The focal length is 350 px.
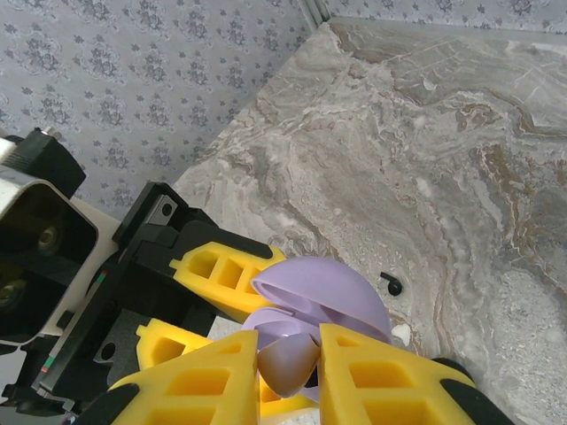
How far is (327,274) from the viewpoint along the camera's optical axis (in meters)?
0.103

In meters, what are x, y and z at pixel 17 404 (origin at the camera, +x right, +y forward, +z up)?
(-0.302, 0.388, -0.216)

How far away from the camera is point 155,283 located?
0.149 m

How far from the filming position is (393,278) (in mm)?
385

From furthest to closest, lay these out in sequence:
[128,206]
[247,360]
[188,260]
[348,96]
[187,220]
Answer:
[128,206]
[348,96]
[187,220]
[188,260]
[247,360]

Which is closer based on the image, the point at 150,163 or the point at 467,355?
the point at 467,355

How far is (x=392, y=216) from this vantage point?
1.410 ft

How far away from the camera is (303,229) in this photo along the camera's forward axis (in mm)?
486

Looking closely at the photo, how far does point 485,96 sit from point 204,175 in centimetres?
48.0

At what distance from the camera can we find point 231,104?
0.769 metres

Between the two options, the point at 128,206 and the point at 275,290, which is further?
the point at 128,206

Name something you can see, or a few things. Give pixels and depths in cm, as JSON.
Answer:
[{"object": "lilac earbud", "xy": [285, 361], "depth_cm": 8.4}]

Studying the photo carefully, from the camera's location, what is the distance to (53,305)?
11.5 cm

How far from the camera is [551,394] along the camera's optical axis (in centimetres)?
27.8

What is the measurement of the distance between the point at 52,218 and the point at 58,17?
59.4cm

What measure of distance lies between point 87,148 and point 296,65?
0.437 m

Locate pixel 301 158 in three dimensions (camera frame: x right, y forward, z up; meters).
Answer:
(0.027, 0.562, 0.089)

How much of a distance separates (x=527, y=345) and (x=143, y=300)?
1.064ft
